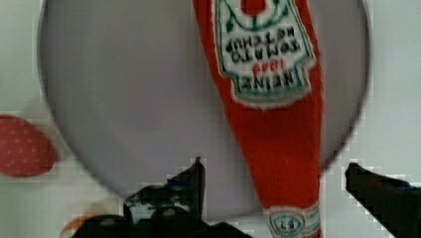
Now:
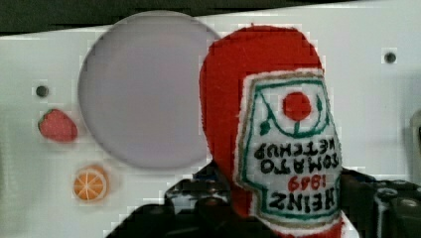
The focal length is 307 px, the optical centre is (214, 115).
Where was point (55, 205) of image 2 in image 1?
out of view
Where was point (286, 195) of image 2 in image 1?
moved
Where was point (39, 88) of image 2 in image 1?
out of view
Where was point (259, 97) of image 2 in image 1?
moved
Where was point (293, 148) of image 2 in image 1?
moved
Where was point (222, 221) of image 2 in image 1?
on the gripper
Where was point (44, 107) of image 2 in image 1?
out of view
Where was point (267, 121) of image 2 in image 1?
moved
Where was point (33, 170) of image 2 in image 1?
out of view
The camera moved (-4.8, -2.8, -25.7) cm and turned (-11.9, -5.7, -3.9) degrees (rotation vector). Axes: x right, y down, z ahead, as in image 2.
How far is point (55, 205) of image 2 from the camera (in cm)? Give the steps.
Same point in image 1: out of view, so can't triangulate
Estimated depth ≈ 49.8 cm
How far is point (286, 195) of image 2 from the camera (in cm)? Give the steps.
Same point in image 1: it moved, so can't triangulate
Estimated depth ≈ 14.6 cm
